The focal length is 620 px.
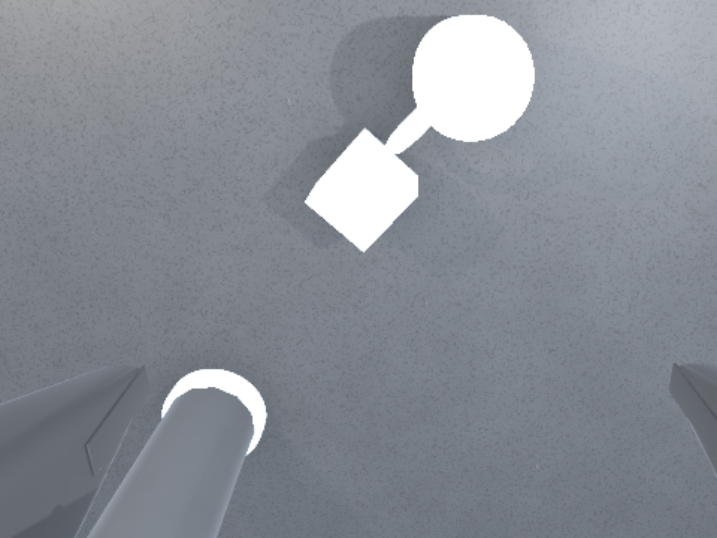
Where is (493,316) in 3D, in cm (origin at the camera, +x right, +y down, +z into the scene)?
(11.5, 4.0, 52.3)

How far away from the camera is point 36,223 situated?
528 millimetres

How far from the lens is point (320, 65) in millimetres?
460

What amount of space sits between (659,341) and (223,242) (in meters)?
0.377

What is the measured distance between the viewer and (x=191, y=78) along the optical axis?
0.473 m

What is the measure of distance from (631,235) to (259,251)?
0.302m

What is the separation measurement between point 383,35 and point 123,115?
20.7cm

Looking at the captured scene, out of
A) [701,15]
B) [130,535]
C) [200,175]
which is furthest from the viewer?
[200,175]

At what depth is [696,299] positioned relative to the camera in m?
0.502

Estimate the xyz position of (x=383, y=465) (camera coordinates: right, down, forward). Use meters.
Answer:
(0.024, 0.186, 0.591)

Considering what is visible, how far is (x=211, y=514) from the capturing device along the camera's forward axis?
0.433 metres

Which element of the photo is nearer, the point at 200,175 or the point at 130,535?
the point at 130,535

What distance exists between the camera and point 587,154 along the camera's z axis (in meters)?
0.466

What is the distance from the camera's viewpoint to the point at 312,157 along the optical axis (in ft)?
1.597

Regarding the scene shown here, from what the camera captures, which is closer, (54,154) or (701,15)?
(701,15)

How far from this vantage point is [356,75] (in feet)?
1.512

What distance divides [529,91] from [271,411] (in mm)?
365
